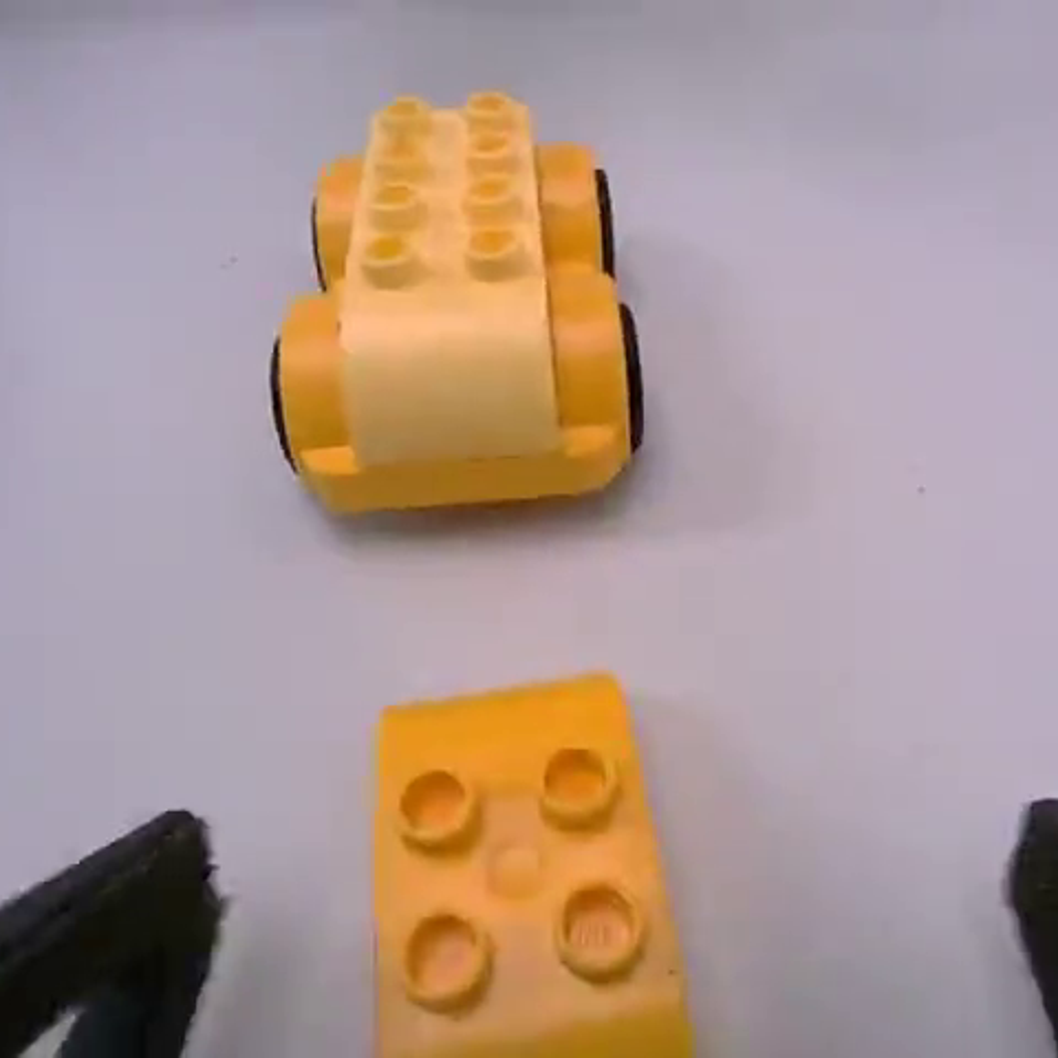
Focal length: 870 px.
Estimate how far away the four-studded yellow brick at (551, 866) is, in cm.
9.7
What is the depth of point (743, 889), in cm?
11.5
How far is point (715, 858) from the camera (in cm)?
11.7
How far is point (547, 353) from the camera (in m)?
0.133
